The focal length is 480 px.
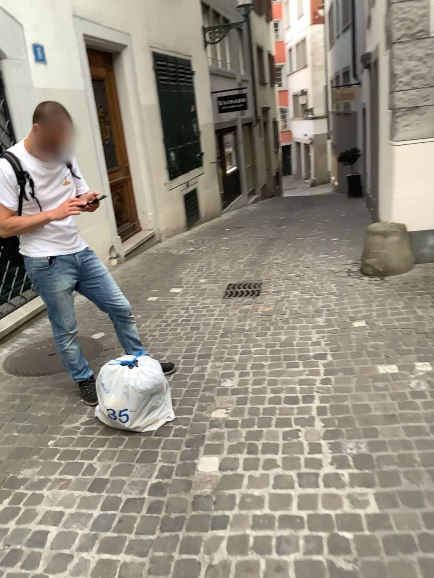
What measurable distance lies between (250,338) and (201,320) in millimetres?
630

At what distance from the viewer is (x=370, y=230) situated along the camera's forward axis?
4594 mm

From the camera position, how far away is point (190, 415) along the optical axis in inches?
106

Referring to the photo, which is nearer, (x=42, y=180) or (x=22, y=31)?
(x=42, y=180)

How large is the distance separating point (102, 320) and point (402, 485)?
9.67 ft

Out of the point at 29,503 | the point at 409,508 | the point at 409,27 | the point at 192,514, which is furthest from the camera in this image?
the point at 409,27

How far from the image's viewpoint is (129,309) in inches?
117

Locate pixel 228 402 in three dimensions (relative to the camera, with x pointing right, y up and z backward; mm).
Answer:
(60, -663, -2773)

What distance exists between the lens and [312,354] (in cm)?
320

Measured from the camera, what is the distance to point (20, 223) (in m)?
2.48

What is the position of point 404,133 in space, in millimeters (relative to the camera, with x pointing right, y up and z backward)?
(1722, 1423, -4426)

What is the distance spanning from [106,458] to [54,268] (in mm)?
1038

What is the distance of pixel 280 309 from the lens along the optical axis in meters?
4.11

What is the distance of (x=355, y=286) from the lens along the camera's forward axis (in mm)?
4387

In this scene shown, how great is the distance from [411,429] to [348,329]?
1.27 metres

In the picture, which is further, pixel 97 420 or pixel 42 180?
pixel 97 420

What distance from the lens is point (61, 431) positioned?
2.66m

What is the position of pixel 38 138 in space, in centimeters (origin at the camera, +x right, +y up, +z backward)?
(-89, 74, -237)

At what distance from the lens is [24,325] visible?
14.0 ft

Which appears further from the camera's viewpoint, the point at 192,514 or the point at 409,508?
the point at 192,514

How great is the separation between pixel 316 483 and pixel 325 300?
2.30 m

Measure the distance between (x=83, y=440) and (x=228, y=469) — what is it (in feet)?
2.75

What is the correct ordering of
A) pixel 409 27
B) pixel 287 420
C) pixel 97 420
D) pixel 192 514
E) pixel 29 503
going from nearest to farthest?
pixel 192 514 < pixel 29 503 < pixel 287 420 < pixel 97 420 < pixel 409 27
